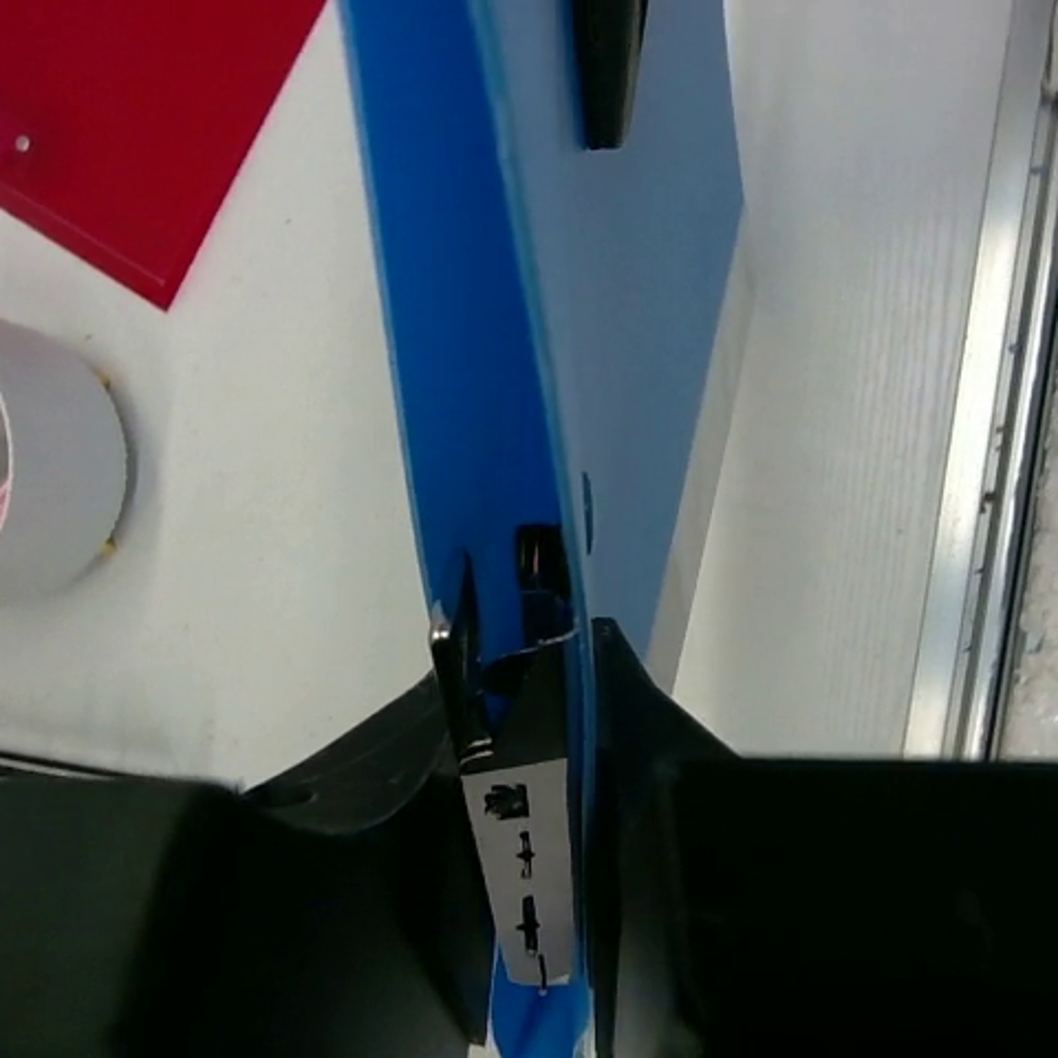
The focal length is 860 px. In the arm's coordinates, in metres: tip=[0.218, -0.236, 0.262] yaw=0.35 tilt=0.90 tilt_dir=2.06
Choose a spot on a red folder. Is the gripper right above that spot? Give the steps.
Red folder: pixel (104, 120)
Going straight down, the gripper lands at: (668, 574)
Gap right in the image ≈ -0.289 m
Gap up in the image ≈ 0.238 m
Image right, in the arm's axes = (cos(yaw), sin(yaw)) = (cos(0.35), sin(0.35)) = (0.939, 0.343)
Image up, in the arm's axes = (-sin(yaw), cos(yaw)) = (-0.343, 0.939)
Move = gap right · image right + gap up · image up = -0.289 · (0.939, 0.343) + 0.238 · (-0.343, 0.939) = (-0.353, 0.124) m
Goal = tip + move = (0.218, -0.236) + (-0.353, 0.124) = (-0.135, -0.112) m
Distance to move = √((-0.353)² + 0.124²) = 0.374 m
Lined up (within 0.02 m)? 0.374 ≥ 0.02, so no
